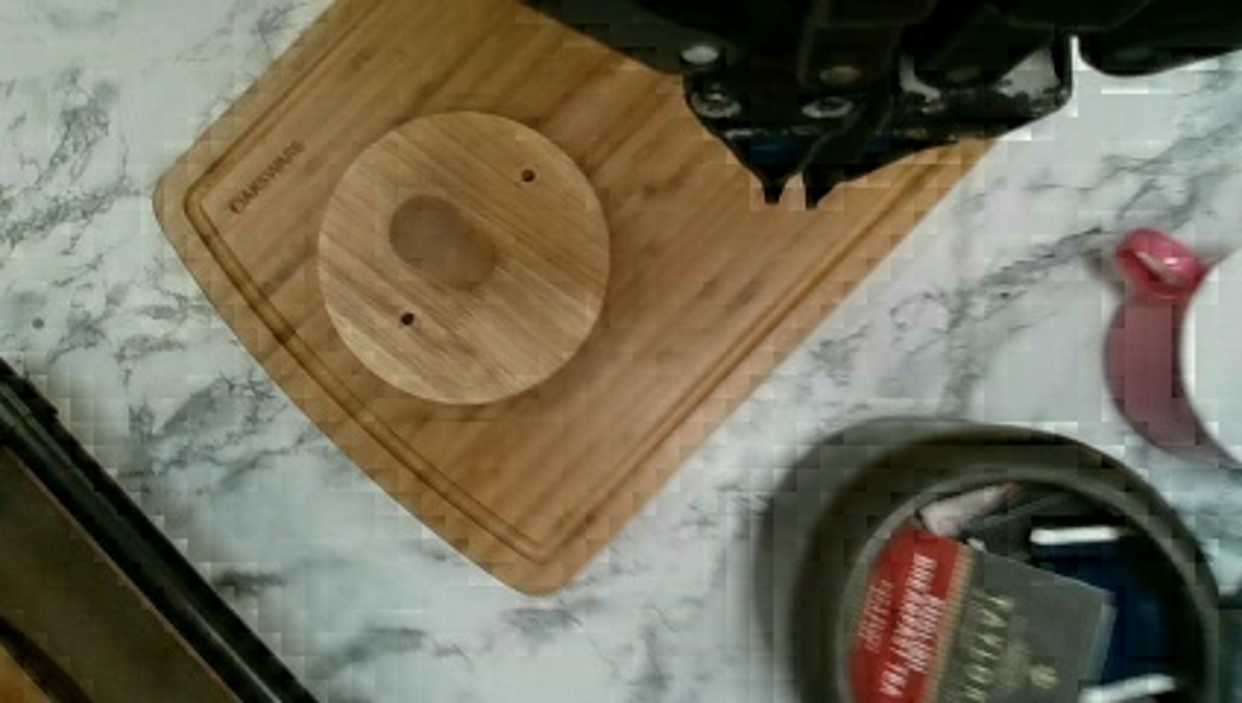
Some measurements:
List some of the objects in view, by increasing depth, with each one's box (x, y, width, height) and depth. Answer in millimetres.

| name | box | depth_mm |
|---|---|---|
| dark round bowl | [794, 428, 430, 275] | 334 |
| round wooden lid | [319, 111, 290, 293] | 390 |
| pink mug | [1107, 228, 135, 238] | 410 |
| wooden cutting board | [155, 0, 829, 592] | 461 |

